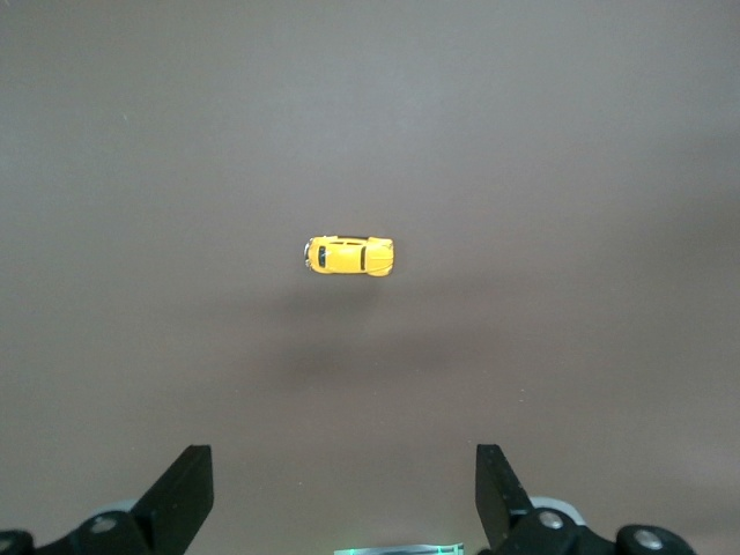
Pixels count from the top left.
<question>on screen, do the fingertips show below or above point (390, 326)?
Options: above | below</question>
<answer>below</answer>
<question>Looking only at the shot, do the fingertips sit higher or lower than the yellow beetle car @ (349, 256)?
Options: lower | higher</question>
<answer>lower</answer>
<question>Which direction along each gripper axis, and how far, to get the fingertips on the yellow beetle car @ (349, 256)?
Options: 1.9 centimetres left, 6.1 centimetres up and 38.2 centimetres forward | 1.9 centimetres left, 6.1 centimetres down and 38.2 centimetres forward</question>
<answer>1.9 centimetres left, 6.1 centimetres up and 38.2 centimetres forward</answer>
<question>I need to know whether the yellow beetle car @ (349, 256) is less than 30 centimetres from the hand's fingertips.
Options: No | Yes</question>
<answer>No</answer>
